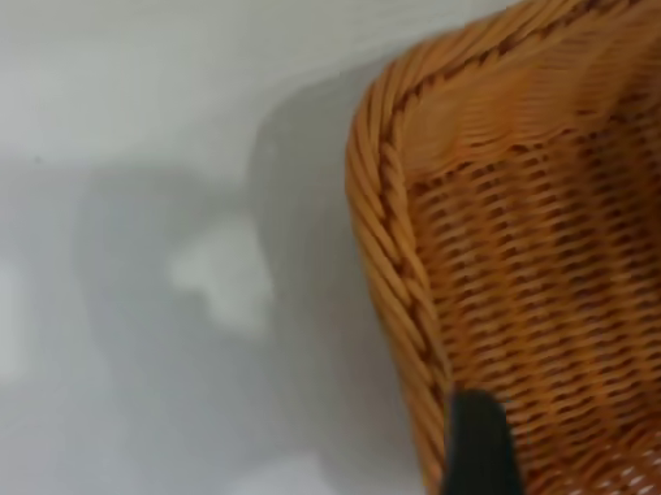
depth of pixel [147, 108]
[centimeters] 25.2 cm
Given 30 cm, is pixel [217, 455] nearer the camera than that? yes
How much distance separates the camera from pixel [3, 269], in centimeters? 23.9 cm
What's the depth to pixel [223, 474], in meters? 0.252 m
